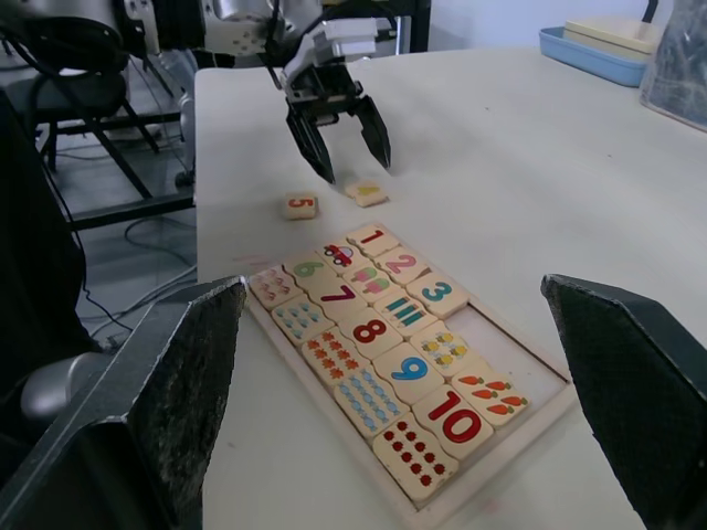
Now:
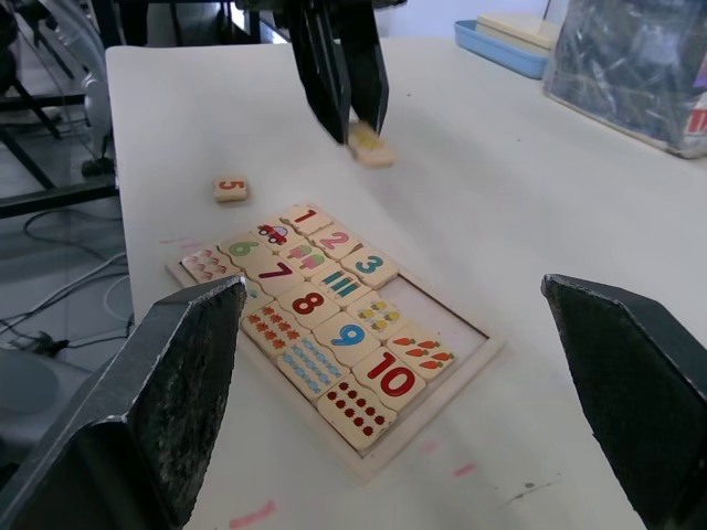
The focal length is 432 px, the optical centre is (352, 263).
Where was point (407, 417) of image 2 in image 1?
[470, 468]
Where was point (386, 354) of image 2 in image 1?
[450, 394]
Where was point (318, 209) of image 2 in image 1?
[386, 229]
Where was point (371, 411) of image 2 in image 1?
[431, 457]
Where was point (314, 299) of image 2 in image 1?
[376, 327]
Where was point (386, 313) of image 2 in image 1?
[452, 346]
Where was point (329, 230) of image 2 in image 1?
[396, 252]
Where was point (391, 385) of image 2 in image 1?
[454, 430]
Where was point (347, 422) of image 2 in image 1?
[403, 467]
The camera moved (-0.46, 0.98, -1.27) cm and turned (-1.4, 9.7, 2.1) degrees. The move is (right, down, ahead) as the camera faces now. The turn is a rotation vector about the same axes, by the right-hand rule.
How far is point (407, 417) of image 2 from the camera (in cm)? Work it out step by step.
In image 1: (470, 468)
Lens distortion: small
Without the rotation = (470, 468) rotated by (1.4, -9.7, -2.1) degrees = (400, 446)
Disparity in y = 446 - 417 = 29 px
Pixels from centre = 446 - 263 = 183 px
Depth = (focal length × move down - pixels from centre × move ahead) / disparity = (432 × 0.98 - 183 × (-1.27)) / 29 = (423.36 - (-232.41)) / 29 = 655.77 / 29 = 22.6 cm
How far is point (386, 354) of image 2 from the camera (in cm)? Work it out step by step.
In image 1: (450, 394)
Lens distortion: small
Without the rotation = (450, 394) rotated by (1.4, -9.7, -2.1) degrees = (379, 377)
Disparity in y = 377 - 354 = 23 px
Pixels from centre = 377 - 263 = 114 px
Depth = (focal length × move down - pixels from centre × move ahead) / disparity = (432 × 0.98 - 114 × (-1.27)) / 23 = (423.36 - (-144.78)) / 23 = 568.14 / 23 = 24.7 cm
